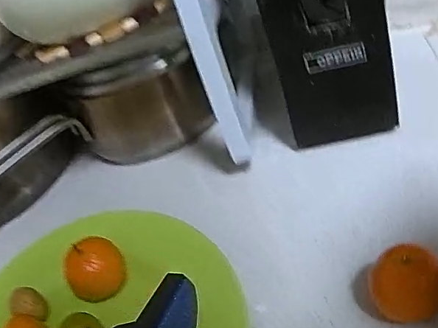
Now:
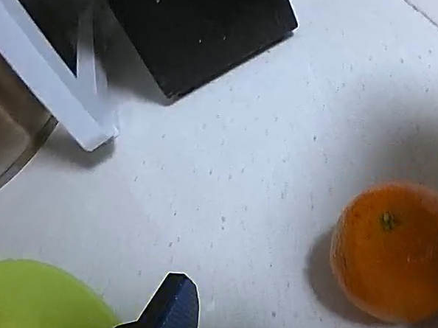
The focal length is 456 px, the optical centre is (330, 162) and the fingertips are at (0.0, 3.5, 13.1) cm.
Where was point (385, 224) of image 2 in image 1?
[402, 261]
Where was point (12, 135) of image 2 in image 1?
[172, 131]
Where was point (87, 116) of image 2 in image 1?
[243, 141]
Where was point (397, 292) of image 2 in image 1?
[401, 303]
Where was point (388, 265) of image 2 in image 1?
[399, 286]
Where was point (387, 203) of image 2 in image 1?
[407, 251]
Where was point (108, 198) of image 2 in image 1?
[232, 198]
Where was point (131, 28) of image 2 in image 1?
[288, 94]
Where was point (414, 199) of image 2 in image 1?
[424, 254]
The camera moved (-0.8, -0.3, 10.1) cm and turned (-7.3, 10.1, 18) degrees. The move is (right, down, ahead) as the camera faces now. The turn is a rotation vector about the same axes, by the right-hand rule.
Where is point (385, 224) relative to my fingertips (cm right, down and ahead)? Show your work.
In image 1: (402, 261)
Lens distortion: too large to triangulate
Depth by eye ≈ 11.9 cm
Right of the camera = (x - centre x) * depth / focal length = (385 - 330) * 11.9 / 456 = 1.4 cm
Down from the camera = (y - centre y) * depth / focal length = (224 - 162) * 11.9 / 456 = 1.6 cm
From the fingertips = (right, down, depth) - fingertips = (1.4, 1.6, 11.9) - (0.0, 3.5, 13.1) = (1.4, -1.9, -1.2) cm
Between the fingers? no
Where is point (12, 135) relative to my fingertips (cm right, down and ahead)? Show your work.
In image 1: (172, 131)
Lens distortion: too large to triangulate
Depth by eye ≈ 22.4 cm
Right of the camera ≈ -19.0 cm
Down from the camera ≈ -1.6 cm
From the fingertips = (right, down, depth) - fingertips = (-19.0, -1.6, 22.4) - (0.0, 3.5, 13.1) = (-19.0, -5.1, 9.3) cm
Between the fingers? no
